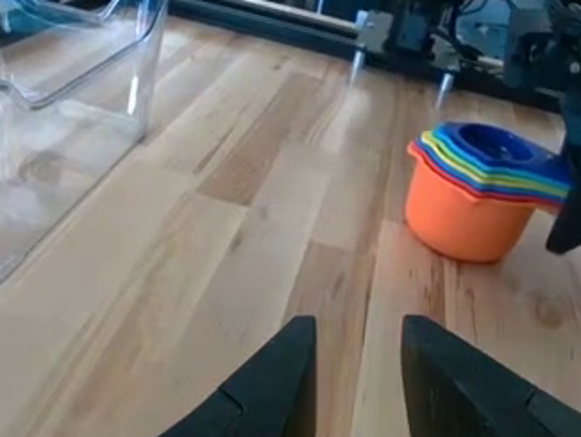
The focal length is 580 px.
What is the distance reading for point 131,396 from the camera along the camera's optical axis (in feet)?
0.810

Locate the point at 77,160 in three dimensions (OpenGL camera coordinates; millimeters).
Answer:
(-145, 39, -402)

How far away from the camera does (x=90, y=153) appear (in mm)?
412

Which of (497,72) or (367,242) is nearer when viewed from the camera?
(367,242)

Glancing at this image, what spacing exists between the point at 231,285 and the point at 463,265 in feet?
0.516

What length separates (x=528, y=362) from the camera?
0.306m

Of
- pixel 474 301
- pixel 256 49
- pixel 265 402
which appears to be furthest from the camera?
pixel 256 49

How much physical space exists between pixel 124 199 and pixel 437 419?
0.319m

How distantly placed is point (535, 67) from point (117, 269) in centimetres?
24.7

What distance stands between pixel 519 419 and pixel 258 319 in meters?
0.241

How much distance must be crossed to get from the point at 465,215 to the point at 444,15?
0.401 meters

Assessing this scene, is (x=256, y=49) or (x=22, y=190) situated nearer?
(x=22, y=190)

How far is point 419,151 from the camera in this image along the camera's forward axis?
374mm

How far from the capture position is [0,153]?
1.013 ft

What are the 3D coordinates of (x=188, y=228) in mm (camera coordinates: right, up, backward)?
(-62, -6, -358)

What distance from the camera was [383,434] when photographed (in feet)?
0.824

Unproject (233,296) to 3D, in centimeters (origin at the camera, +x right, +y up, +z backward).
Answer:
(-3.0, -4.2, -31.2)

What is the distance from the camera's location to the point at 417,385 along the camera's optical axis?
0.093 metres

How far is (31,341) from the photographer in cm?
26.3

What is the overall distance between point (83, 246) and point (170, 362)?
98 mm

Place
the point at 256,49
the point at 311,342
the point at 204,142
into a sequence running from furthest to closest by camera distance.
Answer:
1. the point at 256,49
2. the point at 204,142
3. the point at 311,342

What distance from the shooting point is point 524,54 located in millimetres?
302

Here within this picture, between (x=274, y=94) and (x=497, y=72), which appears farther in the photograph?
(x=497, y=72)
